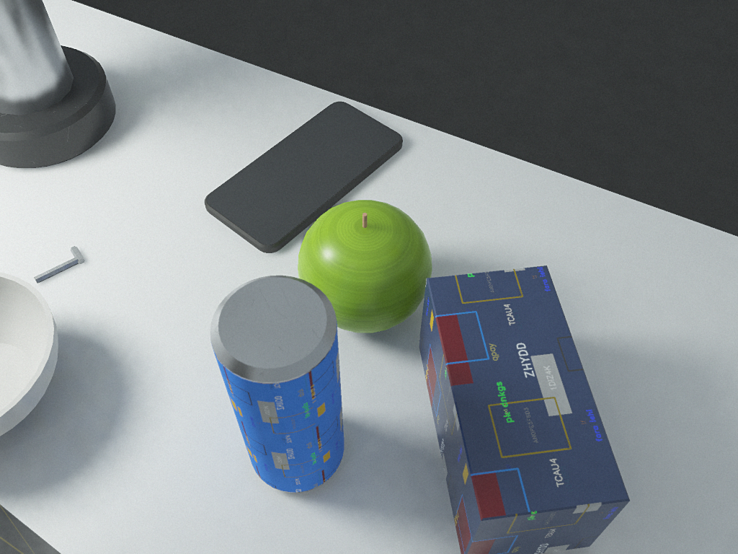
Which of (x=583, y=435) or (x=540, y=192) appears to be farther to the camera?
(x=540, y=192)

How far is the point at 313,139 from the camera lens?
1.777 ft

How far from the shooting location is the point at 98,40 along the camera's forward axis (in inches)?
24.71

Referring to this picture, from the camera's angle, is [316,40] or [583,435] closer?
[583,435]

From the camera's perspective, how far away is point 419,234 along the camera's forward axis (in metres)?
0.417

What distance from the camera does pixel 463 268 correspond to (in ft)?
1.573

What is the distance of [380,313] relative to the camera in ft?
1.327

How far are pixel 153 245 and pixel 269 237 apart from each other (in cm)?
8.1

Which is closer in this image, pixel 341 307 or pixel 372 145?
pixel 341 307

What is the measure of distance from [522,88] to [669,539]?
5.177 feet

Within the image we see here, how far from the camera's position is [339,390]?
13.19 inches

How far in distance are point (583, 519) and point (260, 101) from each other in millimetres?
405

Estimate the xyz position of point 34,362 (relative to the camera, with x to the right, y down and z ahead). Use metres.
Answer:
(-0.201, 0.051, 0.428)

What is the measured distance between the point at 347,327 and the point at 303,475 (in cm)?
9.2

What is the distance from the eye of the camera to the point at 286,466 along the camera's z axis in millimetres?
354

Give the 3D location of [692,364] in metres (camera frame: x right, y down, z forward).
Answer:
(0.198, 0.054, 0.436)

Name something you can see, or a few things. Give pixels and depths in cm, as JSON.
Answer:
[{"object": "box", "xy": [515, 415], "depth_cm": 33.7}, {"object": "can", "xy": [282, 379], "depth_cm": 28.3}]

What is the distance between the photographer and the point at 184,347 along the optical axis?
0.442 m
